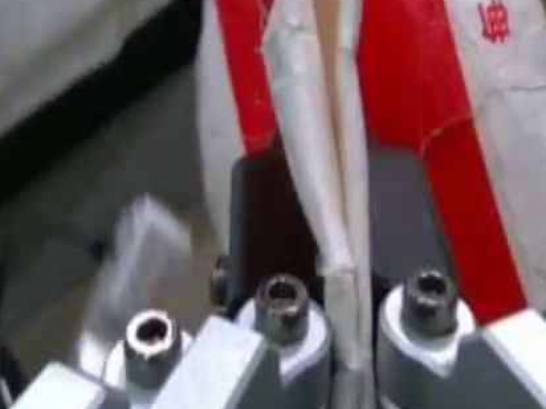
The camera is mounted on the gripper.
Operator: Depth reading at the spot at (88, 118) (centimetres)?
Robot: 85.5 cm
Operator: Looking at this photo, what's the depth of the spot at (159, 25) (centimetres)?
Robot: 86.7 cm
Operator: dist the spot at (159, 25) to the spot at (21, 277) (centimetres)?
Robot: 33.1 cm
